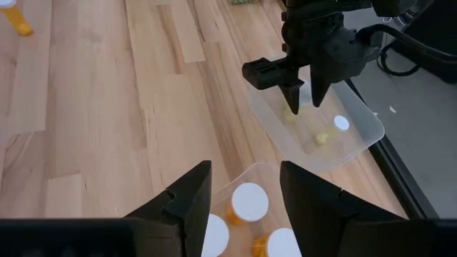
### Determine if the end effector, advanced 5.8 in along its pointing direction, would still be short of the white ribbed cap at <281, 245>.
nope

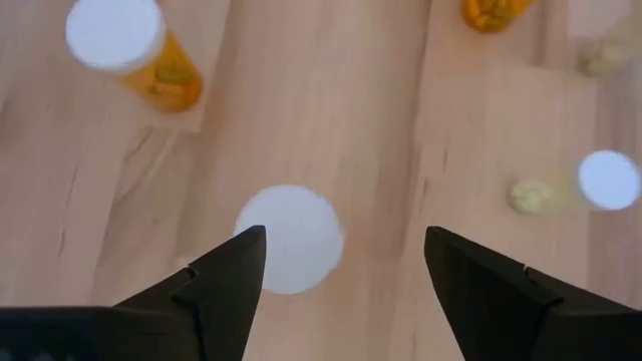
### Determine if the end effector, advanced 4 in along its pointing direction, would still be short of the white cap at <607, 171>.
nope

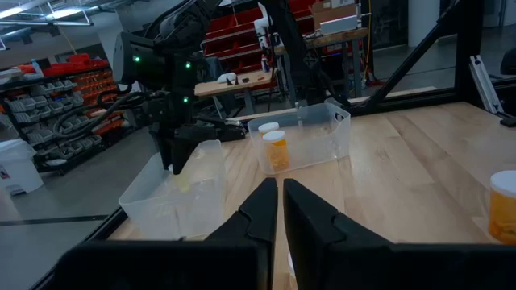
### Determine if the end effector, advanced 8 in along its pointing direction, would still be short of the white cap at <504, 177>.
nope

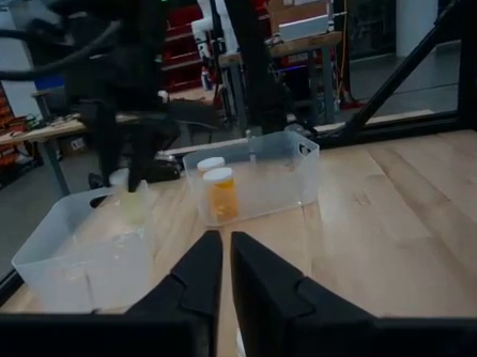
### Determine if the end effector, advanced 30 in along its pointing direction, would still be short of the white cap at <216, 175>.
nope

